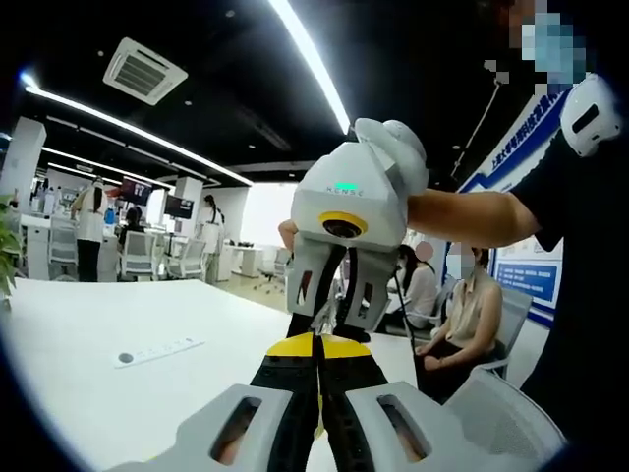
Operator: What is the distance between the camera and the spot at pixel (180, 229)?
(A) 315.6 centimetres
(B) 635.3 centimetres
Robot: (A)
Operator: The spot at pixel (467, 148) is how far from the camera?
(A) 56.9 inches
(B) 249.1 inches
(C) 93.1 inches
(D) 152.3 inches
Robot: (C)
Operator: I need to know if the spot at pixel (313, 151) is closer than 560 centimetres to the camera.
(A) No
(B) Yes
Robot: (B)
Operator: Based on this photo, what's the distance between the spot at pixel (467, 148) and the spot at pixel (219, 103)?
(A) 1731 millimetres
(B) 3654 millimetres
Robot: (B)
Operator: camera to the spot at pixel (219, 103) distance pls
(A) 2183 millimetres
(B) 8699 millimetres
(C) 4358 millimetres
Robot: (A)
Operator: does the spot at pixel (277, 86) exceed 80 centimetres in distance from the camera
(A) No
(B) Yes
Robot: (B)
